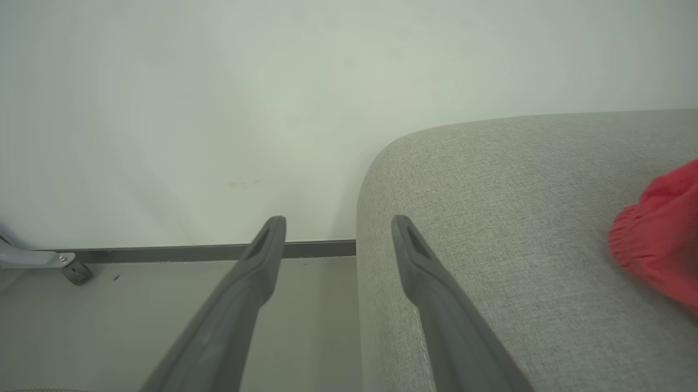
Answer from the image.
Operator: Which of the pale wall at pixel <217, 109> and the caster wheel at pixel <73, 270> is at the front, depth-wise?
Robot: the pale wall
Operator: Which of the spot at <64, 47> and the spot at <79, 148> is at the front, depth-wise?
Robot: the spot at <64, 47>
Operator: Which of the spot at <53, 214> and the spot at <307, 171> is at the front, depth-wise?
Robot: the spot at <307, 171>
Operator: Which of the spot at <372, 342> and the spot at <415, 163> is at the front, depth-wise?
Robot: the spot at <372, 342>
